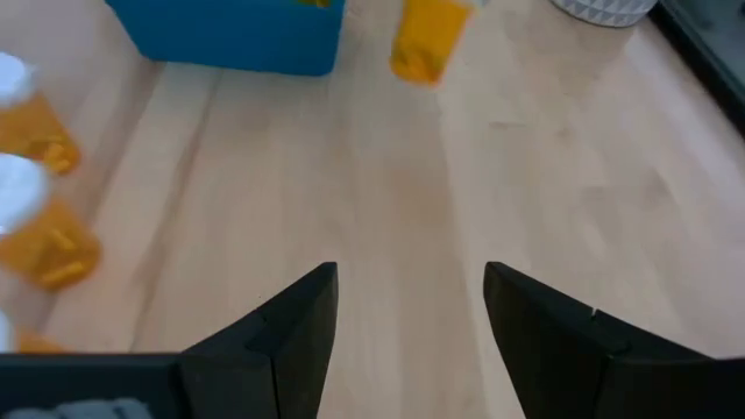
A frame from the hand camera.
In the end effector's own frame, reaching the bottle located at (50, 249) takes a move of 17 cm to the left, 3 cm down and 7 cm forward.
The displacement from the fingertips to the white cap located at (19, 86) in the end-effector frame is 20 cm to the left, 5 cm up and 11 cm forward.
